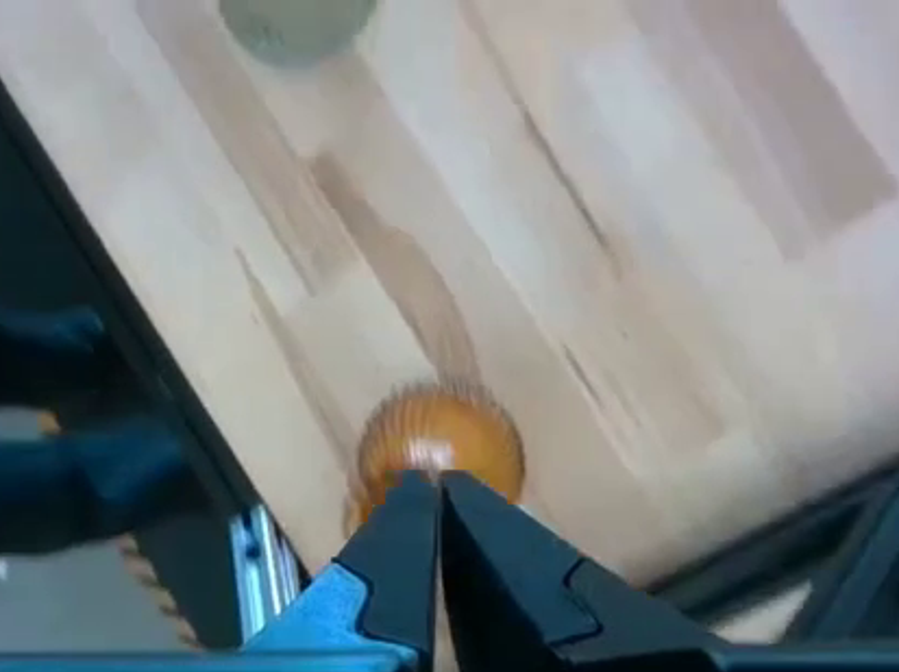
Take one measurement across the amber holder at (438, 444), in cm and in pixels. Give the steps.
Physical span: about 7.0 cm
Opposite edges: (355, 465), (517, 432)
Span in pixels = sqrt((517 - 355)^2 + (465 - 432)^2) = 165 px
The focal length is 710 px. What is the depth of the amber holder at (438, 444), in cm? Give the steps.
Distance = focal length * physical span / span in pixels = 710 * 7.0 / 165 = 30.1 cm
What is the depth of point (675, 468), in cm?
28.6
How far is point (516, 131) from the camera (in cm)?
27.8
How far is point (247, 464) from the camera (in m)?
0.320
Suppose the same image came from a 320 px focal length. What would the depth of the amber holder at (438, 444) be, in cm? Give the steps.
Distance = focal length * physical span / span in pixels = 320 * 7.0 / 165 = 13.6 cm
